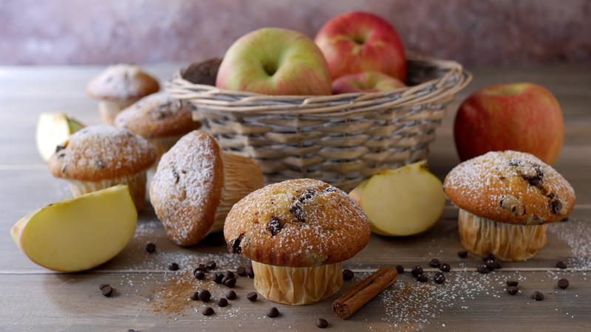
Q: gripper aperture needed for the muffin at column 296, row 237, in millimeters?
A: roughly 76 millimeters
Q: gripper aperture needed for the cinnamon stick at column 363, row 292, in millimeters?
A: roughly 10 millimeters
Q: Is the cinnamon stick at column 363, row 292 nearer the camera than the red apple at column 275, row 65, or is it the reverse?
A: the cinnamon stick
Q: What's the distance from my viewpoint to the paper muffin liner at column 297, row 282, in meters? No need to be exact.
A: roughly 0.47 meters
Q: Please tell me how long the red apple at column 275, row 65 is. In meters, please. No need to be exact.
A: roughly 0.07 meters
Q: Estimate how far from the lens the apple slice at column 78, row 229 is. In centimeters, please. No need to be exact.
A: roughly 50 centimeters
